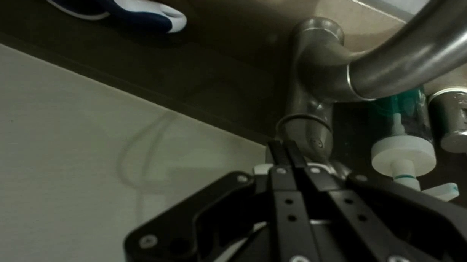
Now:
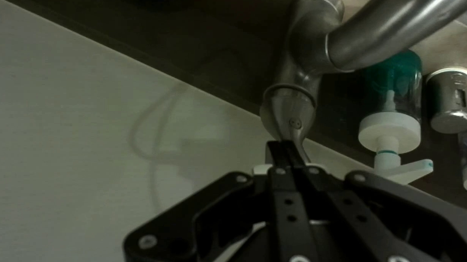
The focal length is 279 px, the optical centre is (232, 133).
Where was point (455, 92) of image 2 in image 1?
[461, 111]
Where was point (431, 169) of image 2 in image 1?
[457, 193]
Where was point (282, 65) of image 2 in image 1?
[292, 95]
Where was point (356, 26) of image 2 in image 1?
[384, 54]
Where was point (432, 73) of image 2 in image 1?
[434, 94]
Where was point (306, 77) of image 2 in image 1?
[319, 106]
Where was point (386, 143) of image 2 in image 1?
[401, 168]
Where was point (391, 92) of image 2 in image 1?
[398, 115]
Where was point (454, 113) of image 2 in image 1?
[463, 132]
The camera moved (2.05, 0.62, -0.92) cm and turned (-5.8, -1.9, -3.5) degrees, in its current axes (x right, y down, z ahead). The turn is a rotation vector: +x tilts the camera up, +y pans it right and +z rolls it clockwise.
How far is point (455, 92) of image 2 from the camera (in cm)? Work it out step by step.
Match in image 1: (461, 111)
Lens distortion: small
With the camera's turn undone = (461, 111) rotated by (5.8, 1.9, 3.5) degrees = (481, 96)
Shift in x = 481 - 455 = 26 px
Pixels from centre = 481 - 232 = 249 px
Depth = (focal length · move right - pixels from centre · move ahead) / shift = (279 · 2.05 - 249 · (-0.92)) / 26 = (571.95 - (-229.08)) / 26 = 801.03 / 26 = 30.8 cm
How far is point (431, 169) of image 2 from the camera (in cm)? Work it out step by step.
Match in image 1: (457, 193)
Lens distortion: small
With the camera's turn undone = (457, 193) rotated by (5.8, 1.9, 3.5) degrees = (465, 179)
Shift in x = 465 - 431 = 34 px
Pixels from centre = 465 - 232 = 233 px
Depth = (focal length · move right - pixels from centre · move ahead) / shift = (279 · 2.05 - 233 · (-0.92)) / 34 = (571.95 - (-214.36)) / 34 = 786.31 / 34 = 23.1 cm
